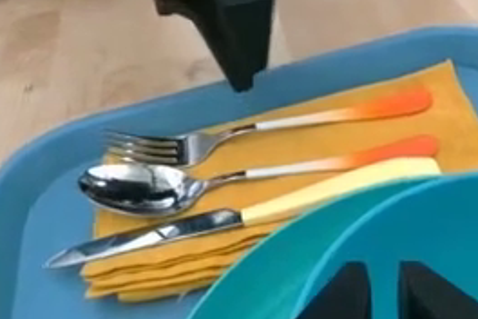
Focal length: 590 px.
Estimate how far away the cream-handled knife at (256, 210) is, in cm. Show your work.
Real size ≈ 21.5 cm
Opposite edges: (48, 267), (434, 162)
Apparent size = √((434 - 48)² + (267 - 162)²) = 400 px
Distance = focal length × real size / apparent size = 590 × 21.5 / 400 = 31.7 cm
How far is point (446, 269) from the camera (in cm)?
21.4
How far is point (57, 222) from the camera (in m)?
0.344
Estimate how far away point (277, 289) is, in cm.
26.6
